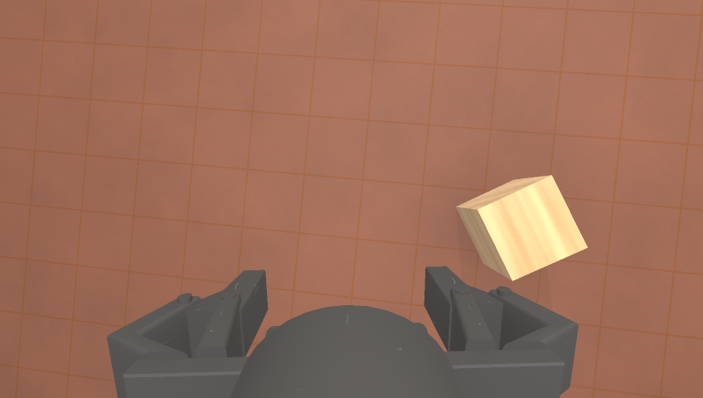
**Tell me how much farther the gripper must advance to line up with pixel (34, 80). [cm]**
~7.9 cm

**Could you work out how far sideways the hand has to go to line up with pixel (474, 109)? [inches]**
right by 2.9 in

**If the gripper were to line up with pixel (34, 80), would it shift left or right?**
left

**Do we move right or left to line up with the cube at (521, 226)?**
right

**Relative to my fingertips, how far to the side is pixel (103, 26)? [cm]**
left by 14.9 cm

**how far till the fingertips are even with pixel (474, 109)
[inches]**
~1.9 in

